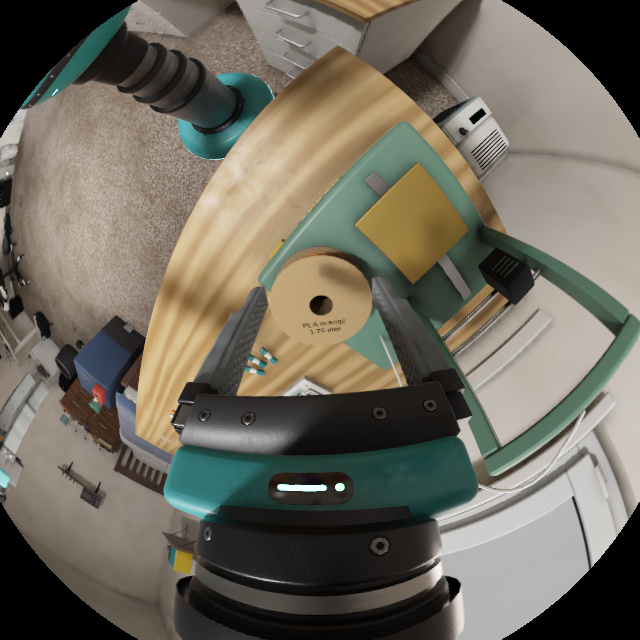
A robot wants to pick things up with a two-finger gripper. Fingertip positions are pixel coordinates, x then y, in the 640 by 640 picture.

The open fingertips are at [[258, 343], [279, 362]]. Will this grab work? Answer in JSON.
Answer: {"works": true}

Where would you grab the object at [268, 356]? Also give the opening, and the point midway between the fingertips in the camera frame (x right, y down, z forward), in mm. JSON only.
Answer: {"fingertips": [[256, 341], [280, 365]], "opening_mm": 85, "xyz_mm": [-116, 76, 489]}

